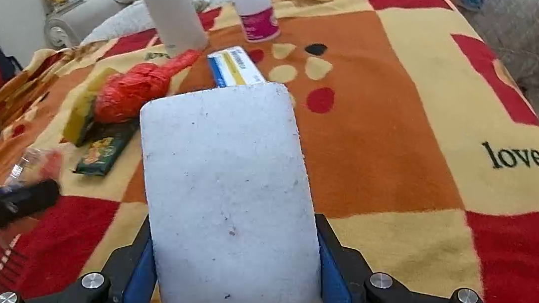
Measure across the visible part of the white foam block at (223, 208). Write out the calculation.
Actual size ~ 5.5 cm
Opposite edges: (149, 220), (311, 196)
Size in pixels = sqrt((311 - 149)**2 + (220 - 196)**2) = 164 px
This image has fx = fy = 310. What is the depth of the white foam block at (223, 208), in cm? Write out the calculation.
Distance = focal length * actual size / size in pixels = 310 * 5.5 / 164 = 10.4 cm
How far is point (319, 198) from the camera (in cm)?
18.7
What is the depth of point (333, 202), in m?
0.18
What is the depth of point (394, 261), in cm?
13.4
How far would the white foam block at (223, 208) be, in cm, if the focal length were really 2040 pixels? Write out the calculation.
Distance = focal length * actual size / size in pixels = 2040 * 5.5 / 164 = 68.4 cm
